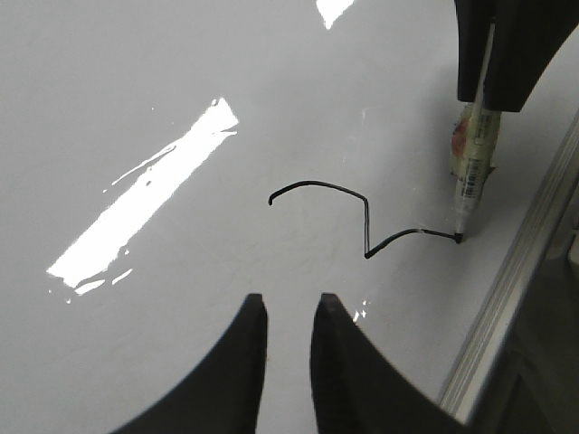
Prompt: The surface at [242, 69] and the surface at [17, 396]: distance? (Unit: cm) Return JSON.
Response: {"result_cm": 24.3}

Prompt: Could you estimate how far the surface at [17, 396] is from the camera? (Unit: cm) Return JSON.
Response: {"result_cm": 22.5}

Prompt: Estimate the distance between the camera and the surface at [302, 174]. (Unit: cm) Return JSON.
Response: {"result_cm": 29.7}

